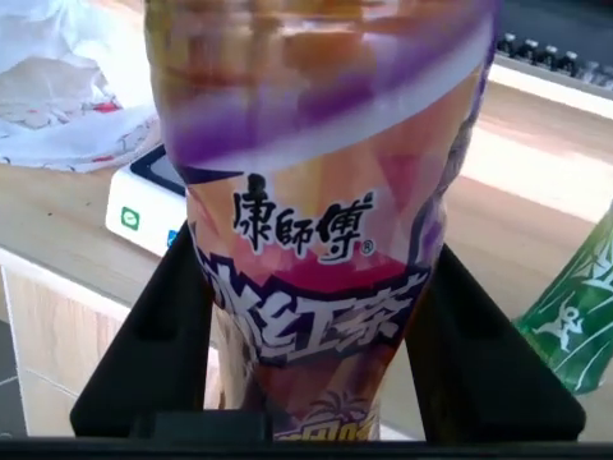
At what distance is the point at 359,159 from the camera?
64 millimetres

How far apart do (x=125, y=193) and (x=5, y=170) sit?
0.16 meters

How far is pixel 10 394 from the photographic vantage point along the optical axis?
3.695 ft

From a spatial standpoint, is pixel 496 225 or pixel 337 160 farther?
pixel 496 225

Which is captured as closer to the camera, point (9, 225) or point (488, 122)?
point (9, 225)

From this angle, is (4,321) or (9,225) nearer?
(9,225)

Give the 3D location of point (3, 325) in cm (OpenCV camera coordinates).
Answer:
(-97.9, 30.8, 127.6)

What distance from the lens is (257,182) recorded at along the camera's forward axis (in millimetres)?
66

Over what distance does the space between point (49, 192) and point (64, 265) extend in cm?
10.3

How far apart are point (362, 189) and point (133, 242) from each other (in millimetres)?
325

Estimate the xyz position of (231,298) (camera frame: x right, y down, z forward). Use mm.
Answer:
(-15, 14, 82)

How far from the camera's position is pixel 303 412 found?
9.6 cm

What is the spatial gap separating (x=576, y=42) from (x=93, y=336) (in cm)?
224.0

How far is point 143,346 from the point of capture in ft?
0.25

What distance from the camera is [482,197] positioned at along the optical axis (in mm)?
632

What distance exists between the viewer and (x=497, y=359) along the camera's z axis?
78 mm

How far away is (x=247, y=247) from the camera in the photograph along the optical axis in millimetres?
74

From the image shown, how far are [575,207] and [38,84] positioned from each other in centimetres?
80.8

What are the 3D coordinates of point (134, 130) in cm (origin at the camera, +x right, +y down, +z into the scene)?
(-19.2, -11.0, 45.6)

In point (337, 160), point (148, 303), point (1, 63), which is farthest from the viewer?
point (1, 63)

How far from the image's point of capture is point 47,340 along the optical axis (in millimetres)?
347

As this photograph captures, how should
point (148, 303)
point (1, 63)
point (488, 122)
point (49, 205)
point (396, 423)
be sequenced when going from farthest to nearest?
1. point (488, 122)
2. point (1, 63)
3. point (49, 205)
4. point (396, 423)
5. point (148, 303)
